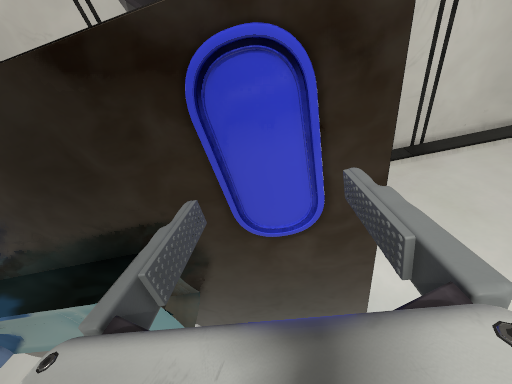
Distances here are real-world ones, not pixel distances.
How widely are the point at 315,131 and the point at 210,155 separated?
0.088 m

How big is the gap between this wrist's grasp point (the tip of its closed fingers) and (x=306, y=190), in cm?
6.4

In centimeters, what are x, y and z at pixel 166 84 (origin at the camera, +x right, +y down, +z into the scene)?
(-6.6, -8.0, 14.8)

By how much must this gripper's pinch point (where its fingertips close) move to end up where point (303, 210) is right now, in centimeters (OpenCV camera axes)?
(4.1, 1.4, 6.6)

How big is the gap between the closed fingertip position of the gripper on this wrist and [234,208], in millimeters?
68

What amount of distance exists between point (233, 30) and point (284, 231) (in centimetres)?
18.3

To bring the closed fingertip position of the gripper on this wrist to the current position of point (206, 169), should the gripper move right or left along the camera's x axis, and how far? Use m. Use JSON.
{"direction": "left", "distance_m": 0.056}

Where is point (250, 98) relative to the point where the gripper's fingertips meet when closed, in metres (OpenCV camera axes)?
(-0.013, -0.074, 0.001)

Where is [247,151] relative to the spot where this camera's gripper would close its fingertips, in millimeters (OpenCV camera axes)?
(-17, -40, 27)

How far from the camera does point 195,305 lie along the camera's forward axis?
1.028 feet

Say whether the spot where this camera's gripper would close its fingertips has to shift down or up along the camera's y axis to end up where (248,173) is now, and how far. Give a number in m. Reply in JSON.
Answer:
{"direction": "up", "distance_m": 0.022}

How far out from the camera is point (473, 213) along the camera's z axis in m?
0.620

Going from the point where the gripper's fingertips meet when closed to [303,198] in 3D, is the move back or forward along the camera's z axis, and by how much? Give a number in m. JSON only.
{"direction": "forward", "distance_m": 0.056}

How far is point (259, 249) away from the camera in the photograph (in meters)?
0.261

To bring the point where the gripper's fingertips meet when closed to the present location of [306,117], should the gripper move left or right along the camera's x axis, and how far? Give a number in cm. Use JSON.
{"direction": "right", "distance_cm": 3.0}

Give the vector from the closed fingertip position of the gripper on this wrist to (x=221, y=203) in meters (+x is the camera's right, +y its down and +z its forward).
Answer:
(-0.046, 0.007, 0.070)

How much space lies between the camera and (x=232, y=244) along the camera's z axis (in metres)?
0.256

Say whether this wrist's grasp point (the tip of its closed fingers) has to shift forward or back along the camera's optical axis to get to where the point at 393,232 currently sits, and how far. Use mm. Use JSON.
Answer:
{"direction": "back", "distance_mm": 68}

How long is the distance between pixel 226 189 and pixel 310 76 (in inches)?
4.51

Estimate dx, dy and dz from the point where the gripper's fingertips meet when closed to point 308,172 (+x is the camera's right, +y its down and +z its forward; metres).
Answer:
(0.039, -0.023, 0.036)
